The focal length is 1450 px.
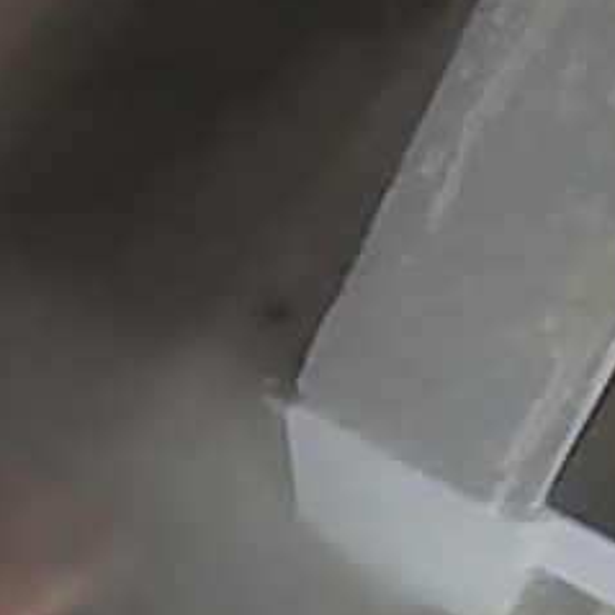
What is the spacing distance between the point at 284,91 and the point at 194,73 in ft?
0.167

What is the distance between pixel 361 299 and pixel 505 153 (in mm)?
62

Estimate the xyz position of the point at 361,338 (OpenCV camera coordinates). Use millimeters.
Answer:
(17, 9, 442)

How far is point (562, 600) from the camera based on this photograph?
1.762 ft

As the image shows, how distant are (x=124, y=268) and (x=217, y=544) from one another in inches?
8.60

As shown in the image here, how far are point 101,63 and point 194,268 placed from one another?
11.2 cm

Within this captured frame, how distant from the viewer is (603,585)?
1.496 feet

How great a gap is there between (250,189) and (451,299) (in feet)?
1.103

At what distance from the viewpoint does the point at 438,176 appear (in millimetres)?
437

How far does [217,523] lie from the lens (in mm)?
526

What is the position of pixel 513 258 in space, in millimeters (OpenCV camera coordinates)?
(61, -15, 429)

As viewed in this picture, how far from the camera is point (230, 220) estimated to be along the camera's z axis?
753 millimetres

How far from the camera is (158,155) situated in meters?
0.725

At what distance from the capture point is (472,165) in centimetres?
43.4

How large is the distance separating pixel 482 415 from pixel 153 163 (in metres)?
0.335

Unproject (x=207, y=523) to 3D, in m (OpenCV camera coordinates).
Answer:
(-0.036, 0.078, 0.524)

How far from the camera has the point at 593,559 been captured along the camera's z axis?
0.436 metres

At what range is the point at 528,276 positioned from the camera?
42.8 cm
